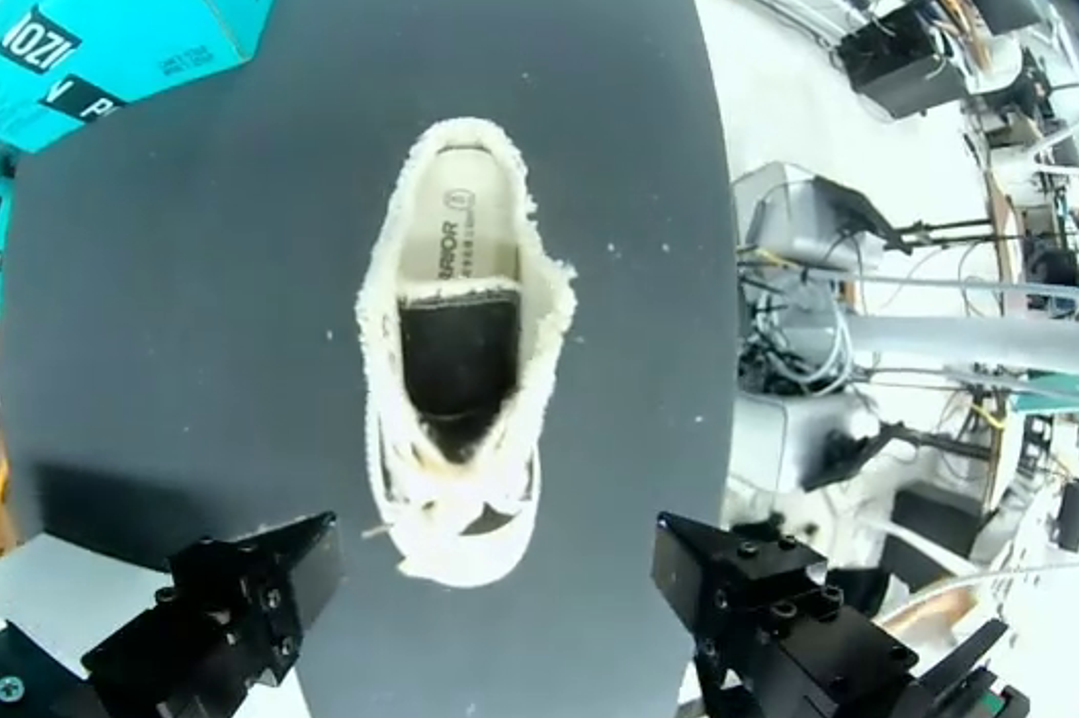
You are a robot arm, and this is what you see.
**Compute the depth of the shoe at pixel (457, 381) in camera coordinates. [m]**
0.200 metres

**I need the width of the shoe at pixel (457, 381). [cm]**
7.7 centimetres

